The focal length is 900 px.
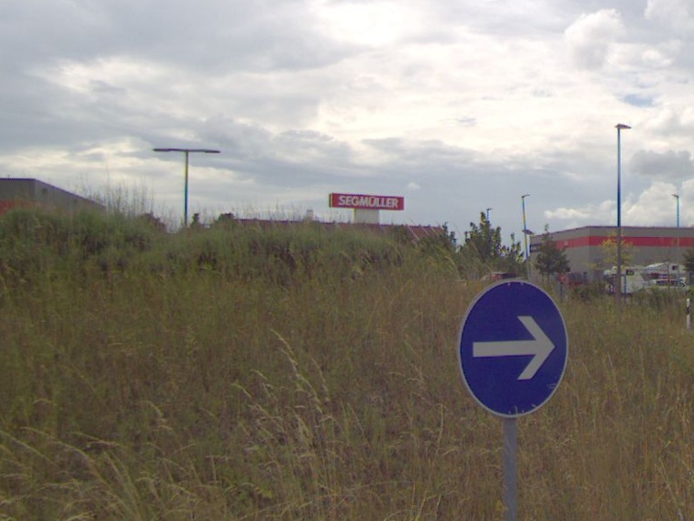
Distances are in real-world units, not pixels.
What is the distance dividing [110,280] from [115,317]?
0.64m

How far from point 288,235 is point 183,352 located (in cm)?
390

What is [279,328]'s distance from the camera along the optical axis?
7.44 meters

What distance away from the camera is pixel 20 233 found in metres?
8.86

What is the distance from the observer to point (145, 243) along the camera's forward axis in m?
10.5

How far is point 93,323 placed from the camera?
7.00 meters

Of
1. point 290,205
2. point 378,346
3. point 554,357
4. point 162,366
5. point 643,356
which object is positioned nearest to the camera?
point 554,357

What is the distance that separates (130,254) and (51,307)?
4.63 feet

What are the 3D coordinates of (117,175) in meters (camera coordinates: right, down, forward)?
(-3.02, -1.11, 12.82)

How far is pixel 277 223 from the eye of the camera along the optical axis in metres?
10.7

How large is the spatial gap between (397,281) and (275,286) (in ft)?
4.58

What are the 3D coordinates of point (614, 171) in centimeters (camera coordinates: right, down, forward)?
(956, -304, 3121)

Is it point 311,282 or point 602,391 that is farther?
point 311,282

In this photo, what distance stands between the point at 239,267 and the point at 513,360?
18.4ft

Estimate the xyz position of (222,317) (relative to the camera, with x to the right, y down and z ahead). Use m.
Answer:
(-0.90, 0.41, 7.04)

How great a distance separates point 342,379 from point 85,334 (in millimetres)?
1916

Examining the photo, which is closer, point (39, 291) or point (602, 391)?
point (602, 391)

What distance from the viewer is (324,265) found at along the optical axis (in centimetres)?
969

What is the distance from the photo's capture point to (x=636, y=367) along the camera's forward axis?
8.34m

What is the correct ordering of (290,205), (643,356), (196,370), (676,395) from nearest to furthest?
(196,370) < (676,395) < (643,356) < (290,205)

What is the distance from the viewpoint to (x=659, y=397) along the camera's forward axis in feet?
23.5

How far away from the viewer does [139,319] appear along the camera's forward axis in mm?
7376

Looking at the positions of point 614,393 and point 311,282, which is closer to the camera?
point 614,393
